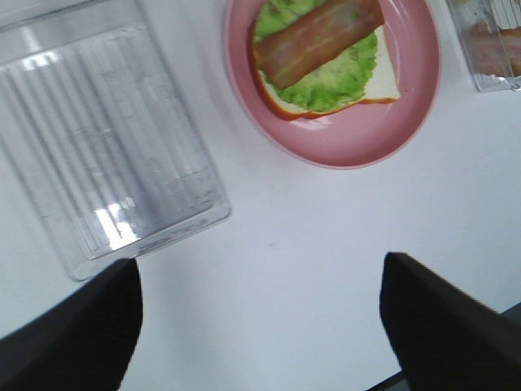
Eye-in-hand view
In this picture, how far from the camera is the plate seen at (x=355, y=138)? Give it in centimetres.
39.5

Left or right: which way must the jaws travel to line up with the plate?
right

